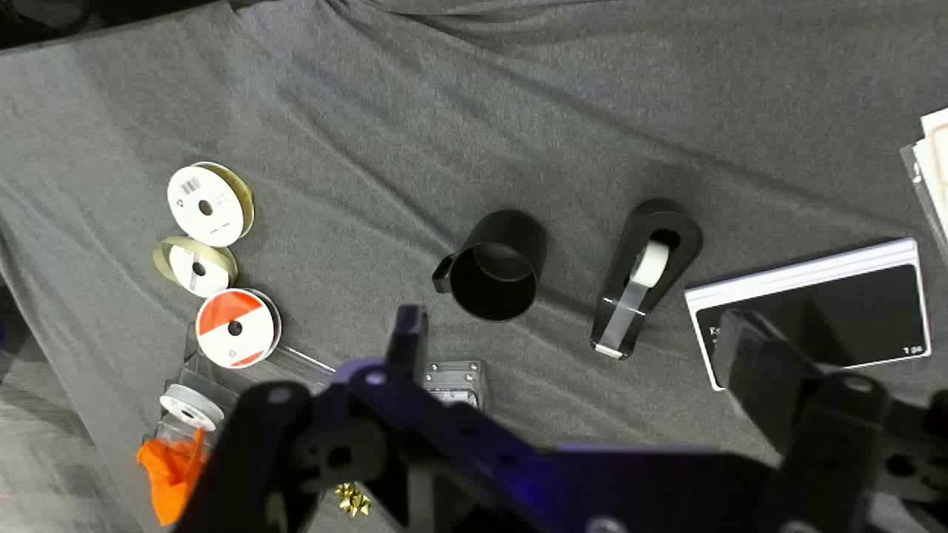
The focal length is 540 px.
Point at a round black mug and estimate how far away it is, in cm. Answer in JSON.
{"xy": [489, 272], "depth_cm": 57.6}
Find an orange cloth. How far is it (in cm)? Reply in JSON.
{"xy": [172, 461], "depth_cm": 73.8}
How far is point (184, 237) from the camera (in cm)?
68.1
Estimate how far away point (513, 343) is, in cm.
64.8
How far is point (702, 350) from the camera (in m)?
0.58
